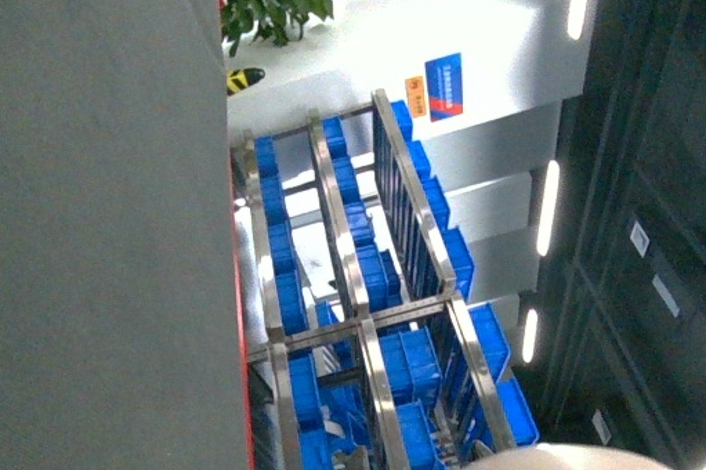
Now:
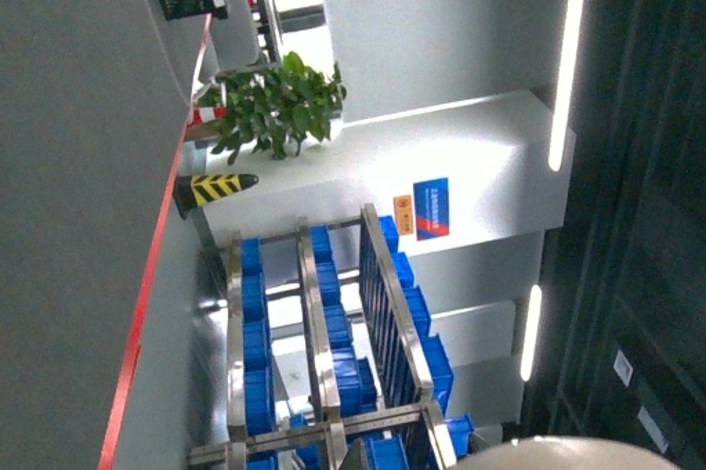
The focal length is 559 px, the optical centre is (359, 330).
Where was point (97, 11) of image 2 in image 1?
[160, 34]
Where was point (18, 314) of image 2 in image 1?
[193, 353]
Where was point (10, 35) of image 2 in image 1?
[135, 123]
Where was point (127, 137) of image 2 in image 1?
[200, 146]
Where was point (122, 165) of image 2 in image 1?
[203, 177]
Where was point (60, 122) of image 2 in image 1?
[170, 174]
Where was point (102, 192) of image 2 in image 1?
[201, 215]
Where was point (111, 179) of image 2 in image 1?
[202, 197]
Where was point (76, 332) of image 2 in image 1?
[216, 345]
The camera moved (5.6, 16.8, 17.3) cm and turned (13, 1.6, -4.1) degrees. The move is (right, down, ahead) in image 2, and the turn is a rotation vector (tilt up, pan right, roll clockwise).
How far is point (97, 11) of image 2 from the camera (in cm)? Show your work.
Same point in image 1: (160, 34)
Lens distortion: small
With the camera's turn undone = (160, 34) rotated by (-13, -1.6, 4.1) degrees = (176, 167)
Shift in y = 167 - 11 = 156 px
Pixels from centre = 167 - 330 = -163 px
Depth = (focal length · move down - pixels from centre · move ahead) / shift = (559 · 16.8 - (-163) · 17.3) / 156 = (9391.2 - (-2819.9)) / 156 = 12211.1 / 156 = 78.3 cm
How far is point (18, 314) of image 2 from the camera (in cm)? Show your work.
Same point in image 1: (193, 353)
Lens distortion: small
With the camera's turn undone = (193, 353) rotated by (-13, -1.6, 4.1) degrees = (164, 471)
Shift in y = 471 - 314 = 157 px
Pixels from centre = 471 - 330 = 141 px
Depth = (focal length · move down - pixels from centre · move ahead) / shift = (559 · 16.8 - 141 · 17.3) / 157 = (9391.2 - 2439.3) / 157 = 6951.9 / 157 = 44.3 cm
